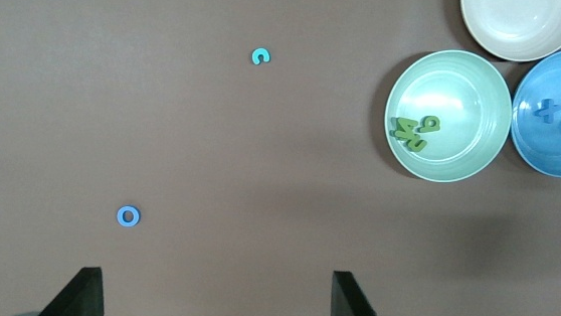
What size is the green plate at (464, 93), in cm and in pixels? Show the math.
Real size ~ 19.7 cm
Edges: (447, 50), (447, 181)
Size in the image = 181 - 50 = 131 px
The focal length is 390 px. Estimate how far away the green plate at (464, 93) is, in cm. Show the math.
Distance = focal length * real size / size in the image = 390 * 19.7 / 131 = 58.6 cm
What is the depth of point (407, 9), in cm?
58.1
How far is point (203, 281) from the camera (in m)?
0.615
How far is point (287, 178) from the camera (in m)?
0.603
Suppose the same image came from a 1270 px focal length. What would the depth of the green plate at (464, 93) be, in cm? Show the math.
Distance = focal length * real size / size in the image = 1270 * 19.7 / 131 = 191.0 cm
